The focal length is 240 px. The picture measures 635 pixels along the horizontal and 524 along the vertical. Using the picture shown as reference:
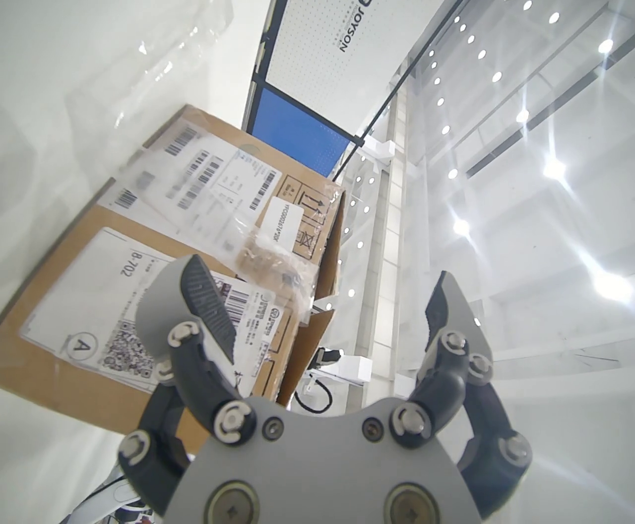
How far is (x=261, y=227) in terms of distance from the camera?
0.193 m

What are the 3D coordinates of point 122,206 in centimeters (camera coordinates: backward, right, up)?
(-15.5, -13.8, 3.8)

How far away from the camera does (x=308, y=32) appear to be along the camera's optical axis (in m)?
1.702

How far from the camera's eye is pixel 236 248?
0.179 metres

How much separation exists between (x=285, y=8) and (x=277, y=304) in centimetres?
236.9

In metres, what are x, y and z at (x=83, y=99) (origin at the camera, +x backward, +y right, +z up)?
(-0.108, -0.122, 0.082)

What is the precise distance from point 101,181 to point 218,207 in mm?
75

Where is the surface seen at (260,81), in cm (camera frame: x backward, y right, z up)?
(-206.0, -57.2, 161.7)

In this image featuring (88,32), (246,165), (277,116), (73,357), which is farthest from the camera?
(277,116)

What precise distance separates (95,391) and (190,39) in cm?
23.5

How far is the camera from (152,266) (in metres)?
0.152

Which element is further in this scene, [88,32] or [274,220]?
[274,220]

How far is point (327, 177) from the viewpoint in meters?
2.757

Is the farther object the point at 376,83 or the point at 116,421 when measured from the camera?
the point at 376,83

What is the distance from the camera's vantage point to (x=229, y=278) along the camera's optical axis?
171mm

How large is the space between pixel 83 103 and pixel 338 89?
2.351m

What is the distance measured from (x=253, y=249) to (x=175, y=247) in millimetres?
53

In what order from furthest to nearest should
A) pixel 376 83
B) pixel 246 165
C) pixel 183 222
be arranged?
1. pixel 376 83
2. pixel 246 165
3. pixel 183 222

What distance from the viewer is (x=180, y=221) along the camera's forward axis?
0.168 meters

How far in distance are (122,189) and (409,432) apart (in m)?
0.213

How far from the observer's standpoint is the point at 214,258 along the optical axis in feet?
0.562

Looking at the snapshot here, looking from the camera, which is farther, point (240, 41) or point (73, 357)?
point (240, 41)

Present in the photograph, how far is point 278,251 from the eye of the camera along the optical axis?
0.624 feet
